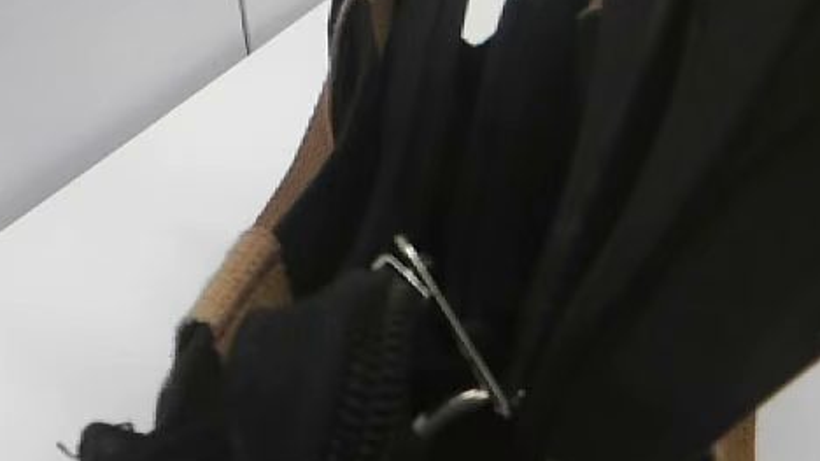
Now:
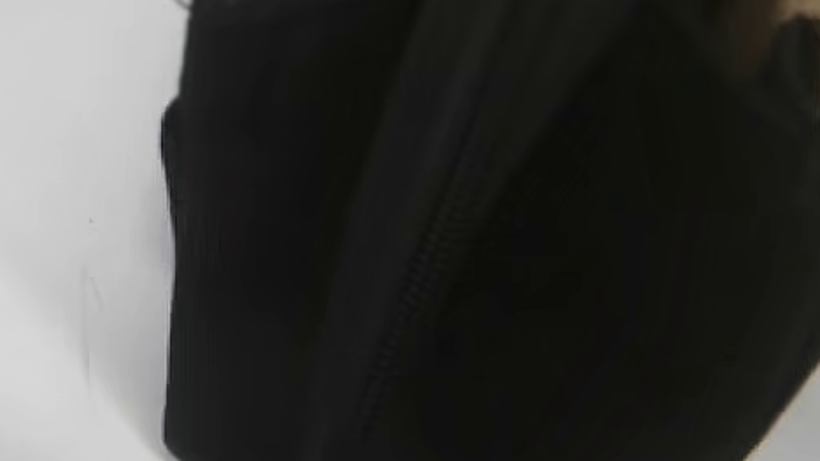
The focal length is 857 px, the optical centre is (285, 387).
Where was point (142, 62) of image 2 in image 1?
[74, 386]
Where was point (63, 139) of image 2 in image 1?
out of view
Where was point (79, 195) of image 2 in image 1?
out of view
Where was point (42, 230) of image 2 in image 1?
out of view
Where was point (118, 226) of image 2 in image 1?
out of view
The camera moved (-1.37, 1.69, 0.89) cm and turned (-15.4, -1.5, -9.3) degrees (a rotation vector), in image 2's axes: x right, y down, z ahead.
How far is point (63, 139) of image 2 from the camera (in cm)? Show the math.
Same point in image 1: out of view, so can't triangulate
Depth ≈ 30.9 cm
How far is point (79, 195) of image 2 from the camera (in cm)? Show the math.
Same point in image 1: out of view, so can't triangulate
Depth ≈ 29.8 cm
